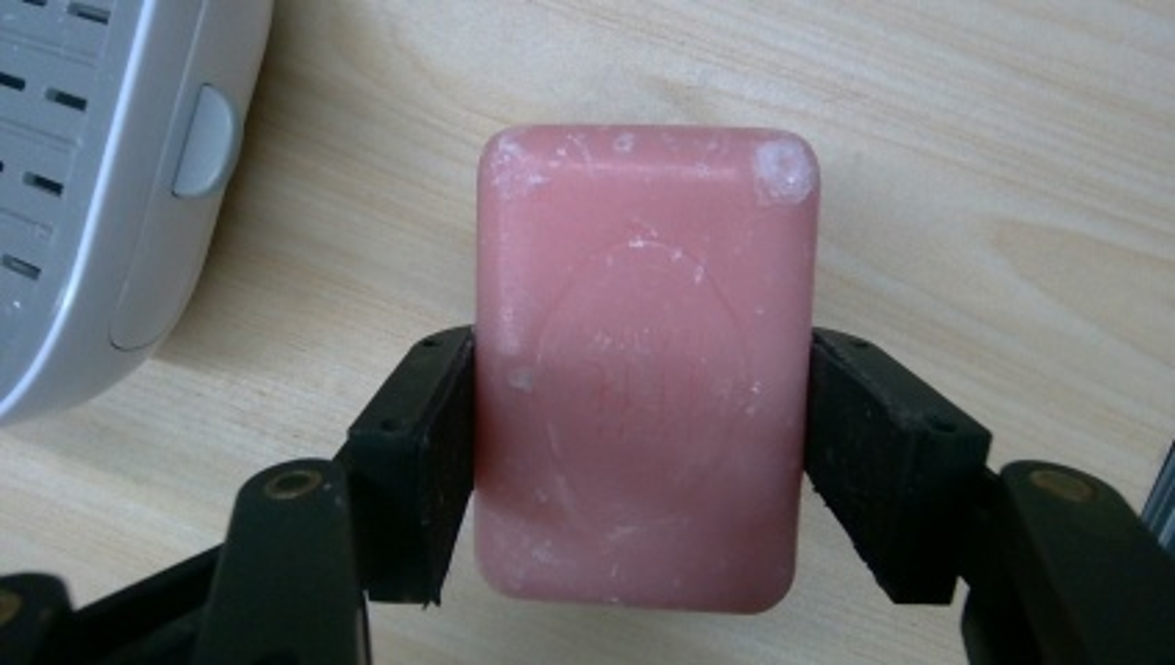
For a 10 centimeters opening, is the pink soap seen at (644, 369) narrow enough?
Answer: Yes.
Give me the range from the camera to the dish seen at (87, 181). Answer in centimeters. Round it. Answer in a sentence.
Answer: The depth is 11 centimeters.
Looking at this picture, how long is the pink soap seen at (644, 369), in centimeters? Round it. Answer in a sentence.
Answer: I'd guess 7 centimeters.
